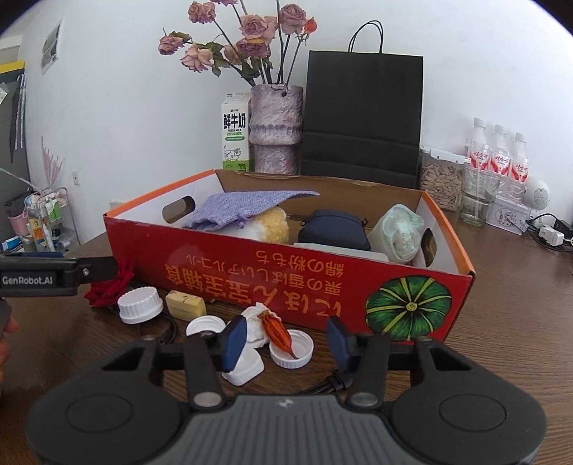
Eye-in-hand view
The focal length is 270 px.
**Question:** How far away does the spot at (324, 43) sit from the point where this was shot?
**Answer:** 50.0 cm

**Question:** The spot at (93, 240) is how far from the spot at (290, 220)?
**Answer:** 32.0 cm

**Question:** depth from camera for the spot at (137, 114)
**Answer:** 79.6 cm

**Question:** Where along the depth axis is the spot at (93, 240), counting from the camera?
**Answer:** 34.2 cm

**Question:** Can you see whether the spot at (290, 220) or the spot at (244, 71) is farther from the camera?
**Answer:** the spot at (244, 71)

**Question:** Is the spot at (261, 76) less than 100 cm out from the lens?
**Answer:** yes

**Question:** Estimate how far from the lens the spot at (205, 96) is.
**Answer:** 68.4 cm

